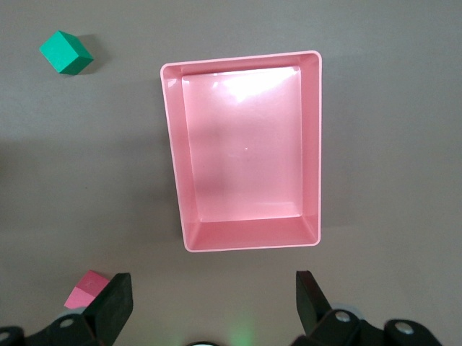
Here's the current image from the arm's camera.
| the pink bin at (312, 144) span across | 24.3 centimetres |
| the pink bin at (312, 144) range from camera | 48.1 centimetres |
